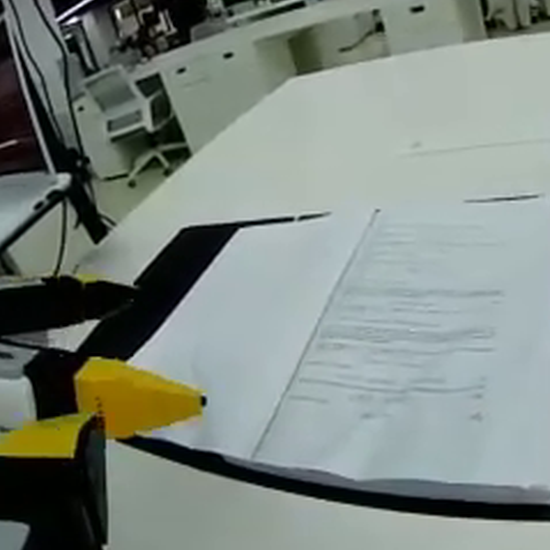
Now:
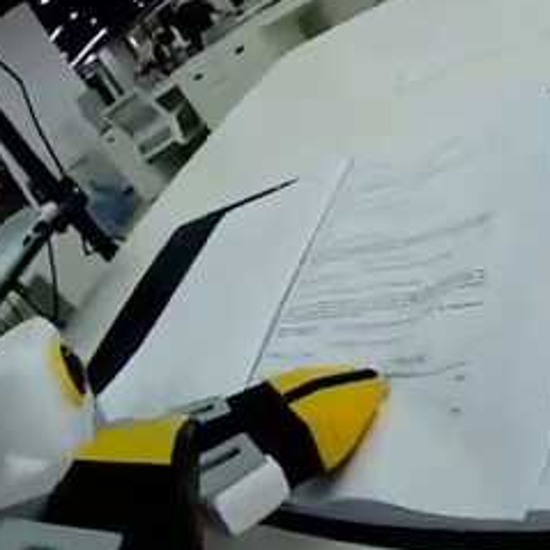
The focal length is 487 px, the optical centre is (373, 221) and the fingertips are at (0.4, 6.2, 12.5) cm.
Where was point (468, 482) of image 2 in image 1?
[489, 464]
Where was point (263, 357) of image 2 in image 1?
[304, 362]
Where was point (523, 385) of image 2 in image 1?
[523, 408]
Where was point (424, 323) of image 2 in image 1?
[447, 357]
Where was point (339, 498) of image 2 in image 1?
[377, 472]
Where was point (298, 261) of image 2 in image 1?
[331, 289]
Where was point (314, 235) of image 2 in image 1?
[344, 271]
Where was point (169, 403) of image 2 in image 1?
[200, 382]
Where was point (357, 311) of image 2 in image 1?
[388, 339]
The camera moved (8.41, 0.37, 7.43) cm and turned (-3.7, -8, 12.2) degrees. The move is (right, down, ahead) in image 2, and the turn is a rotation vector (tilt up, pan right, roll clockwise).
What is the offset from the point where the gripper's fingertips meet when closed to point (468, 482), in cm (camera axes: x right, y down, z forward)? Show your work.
Match in image 1: (489, 464)
Lens distortion: too large to triangulate
Depth ≈ 15.5 cm
Right of the camera ≈ 3.4 cm
Down from the camera ≈ 9.4 cm
Offset = (right, down, depth) - fingertips = (3.4, 9.4, 15.5) - (0.4, 6.2, 12.5) = (3.0, 3.2, 3.0) cm
Between the fingers? no
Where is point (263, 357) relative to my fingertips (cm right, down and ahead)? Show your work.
Match in image 1: (304, 362)
Lens distortion: small
With the camera's turn undone = (304, 362) rotated by (3.7, 8, -12.2) degrees = (400, 332)
Disparity in x = 400 - 263 = 137 px
Pixels from centre = 400 - 373 = 27 px
Depth = (focal length · move right - pixels from centre · move ahead) / disparity = (487 · 8.41 - 27 · 7.43) / 137 = (4095.67 - 200.61) / 137 = 3895.06 / 137 = 28.4 cm
Right of the camera ≈ -6.7 cm
Down from the camera ≈ 8.3 cm
Offset = (right, down, depth) - fingertips = (-6.7, 8.3, 28.4) - (0.4, 6.2, 12.5) = (-7.1, 2.1, 15.9) cm
Between the fingers? no
